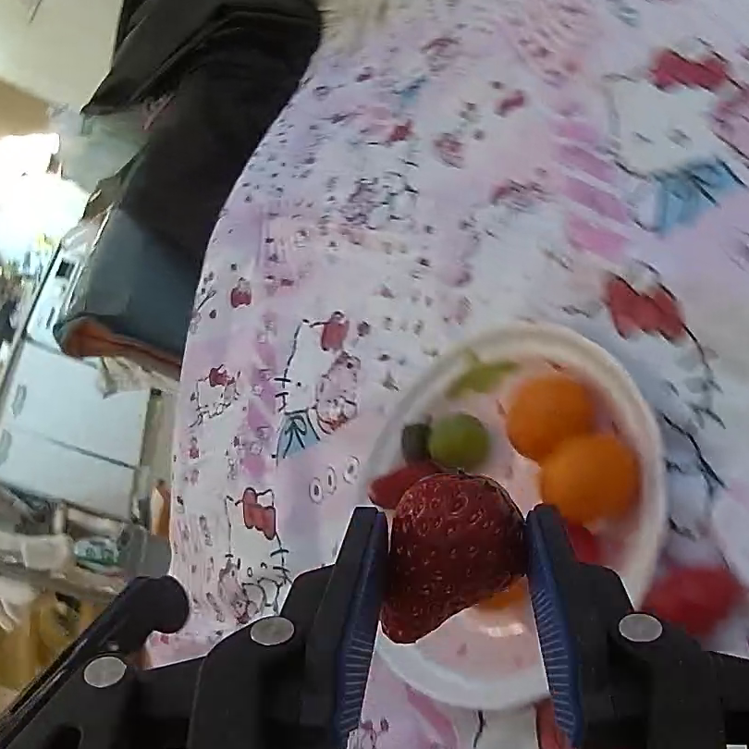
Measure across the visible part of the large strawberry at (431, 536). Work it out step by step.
Physical size ≈ 2.9 cm
Edge pixels: (406, 492), (471, 605)
Apparent size = √((471 − 406)² + (605 − 492)²) = 130 px
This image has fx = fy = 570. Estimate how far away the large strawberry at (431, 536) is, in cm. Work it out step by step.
Distance = focal length × physical size / apparent size = 570 × 2.9 / 130 = 12.7 cm
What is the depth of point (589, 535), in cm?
24.4
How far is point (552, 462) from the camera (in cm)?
24.0
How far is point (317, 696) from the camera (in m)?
0.069
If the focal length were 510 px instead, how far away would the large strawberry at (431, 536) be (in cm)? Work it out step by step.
Distance = focal length × physical size / apparent size = 510 × 2.9 / 130 = 11.4 cm
